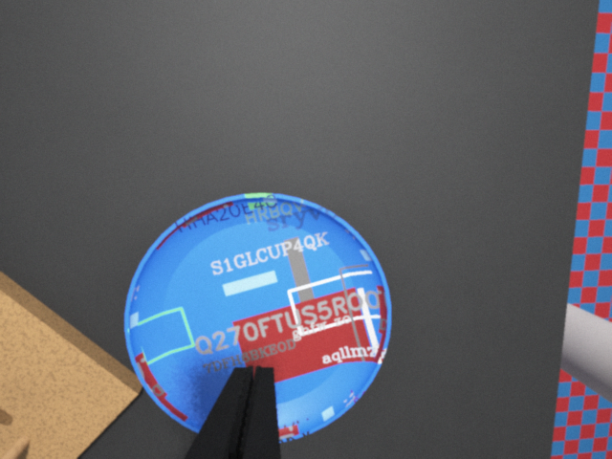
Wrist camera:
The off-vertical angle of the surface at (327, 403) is 54 degrees.
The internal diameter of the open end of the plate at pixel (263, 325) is 15.7 cm.
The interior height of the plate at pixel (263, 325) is 1.3 cm.
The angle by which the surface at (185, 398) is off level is 33 degrees.
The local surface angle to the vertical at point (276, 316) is 90 degrees.
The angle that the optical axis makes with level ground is 79 degrees.
